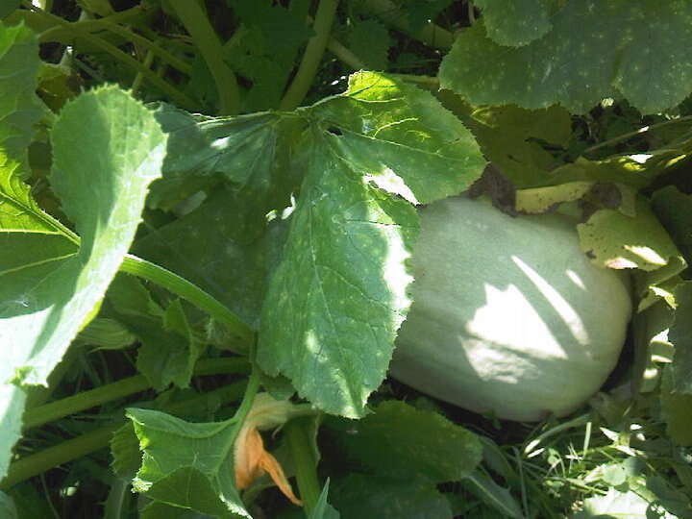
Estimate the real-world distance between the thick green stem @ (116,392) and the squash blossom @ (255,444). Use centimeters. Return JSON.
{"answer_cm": 14.1}

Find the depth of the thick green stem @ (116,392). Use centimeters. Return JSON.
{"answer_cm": 125.3}

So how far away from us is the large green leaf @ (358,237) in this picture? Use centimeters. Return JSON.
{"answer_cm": 110.9}

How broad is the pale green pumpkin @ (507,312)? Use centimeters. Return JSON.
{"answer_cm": 21.3}

